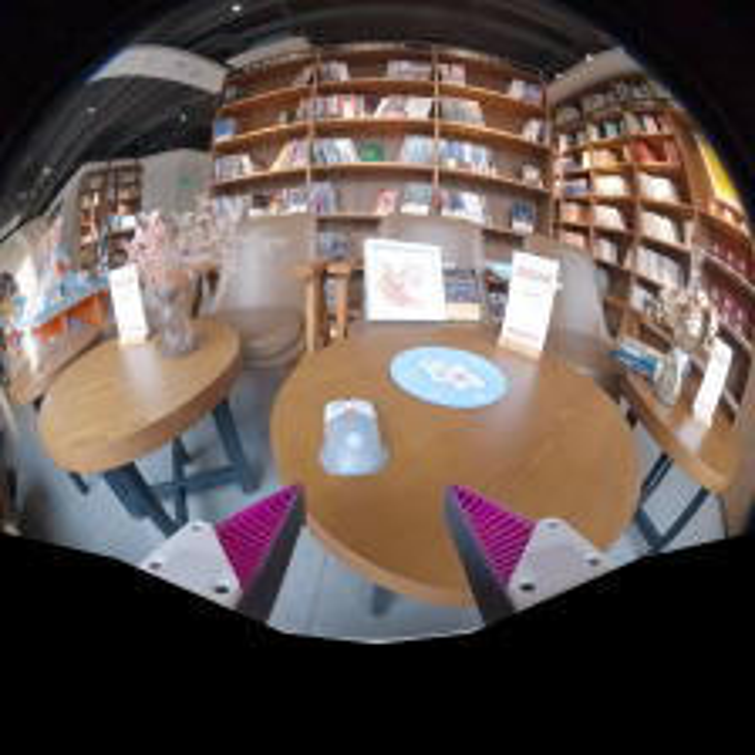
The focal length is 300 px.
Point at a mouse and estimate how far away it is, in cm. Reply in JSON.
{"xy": [352, 446], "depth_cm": 29.7}
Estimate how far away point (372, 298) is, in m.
0.961
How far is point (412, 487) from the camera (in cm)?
29.0
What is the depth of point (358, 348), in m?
0.574
